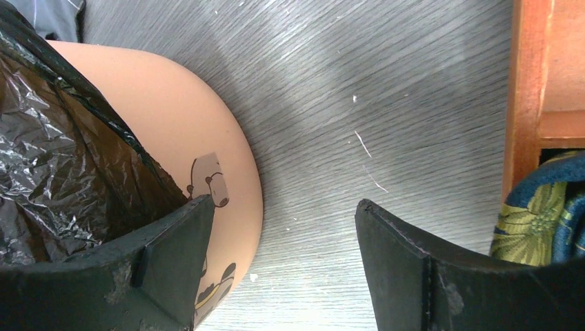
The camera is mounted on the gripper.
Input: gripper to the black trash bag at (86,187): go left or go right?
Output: left
